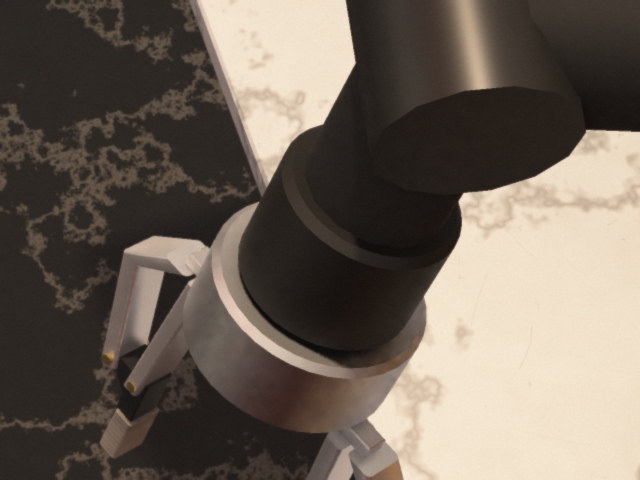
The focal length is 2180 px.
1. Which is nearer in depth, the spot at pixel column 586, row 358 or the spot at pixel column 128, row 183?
The spot at pixel column 586, row 358 sits closer.
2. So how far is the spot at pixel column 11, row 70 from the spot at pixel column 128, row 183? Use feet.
Just about 0.5 ft.
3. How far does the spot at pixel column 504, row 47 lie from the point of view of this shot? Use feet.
Its depth is about 2.1 ft.
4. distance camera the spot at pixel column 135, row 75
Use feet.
Looks like 6.8 ft.
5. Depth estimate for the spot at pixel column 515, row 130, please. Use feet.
2.2 ft, roughly.
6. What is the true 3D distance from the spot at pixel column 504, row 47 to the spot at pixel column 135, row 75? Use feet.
Just about 4.8 ft.
